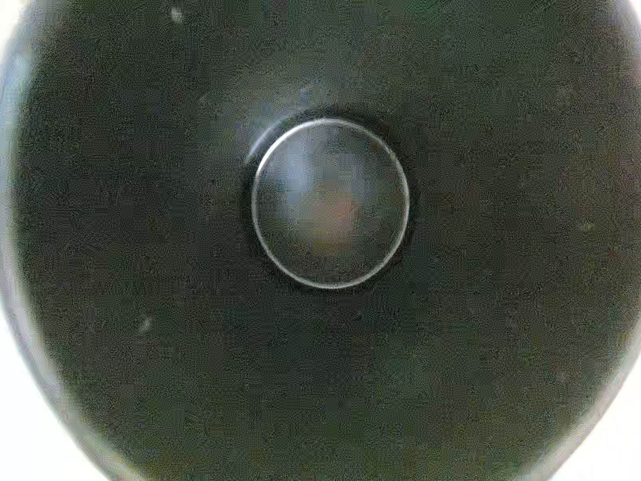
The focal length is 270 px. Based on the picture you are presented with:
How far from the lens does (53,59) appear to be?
52mm

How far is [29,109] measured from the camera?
5.1 centimetres

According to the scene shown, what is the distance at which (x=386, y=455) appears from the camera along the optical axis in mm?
60

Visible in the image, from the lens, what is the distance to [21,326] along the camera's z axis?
4.9 centimetres

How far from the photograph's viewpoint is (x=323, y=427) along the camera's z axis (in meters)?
0.066

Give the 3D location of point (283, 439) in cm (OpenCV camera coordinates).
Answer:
(-0.8, 4.3, 6.3)

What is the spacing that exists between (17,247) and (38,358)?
0.061 ft

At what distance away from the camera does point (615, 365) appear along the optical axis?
0.048 metres

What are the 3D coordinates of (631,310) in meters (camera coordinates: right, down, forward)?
(0.059, 0.013, 0.048)

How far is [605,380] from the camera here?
0.048 m

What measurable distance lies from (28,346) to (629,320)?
109mm

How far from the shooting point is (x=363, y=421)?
0.232 ft

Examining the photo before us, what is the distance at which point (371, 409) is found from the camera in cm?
7.0

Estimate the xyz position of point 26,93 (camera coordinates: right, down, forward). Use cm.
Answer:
(-5.1, -2.4, 5.0)
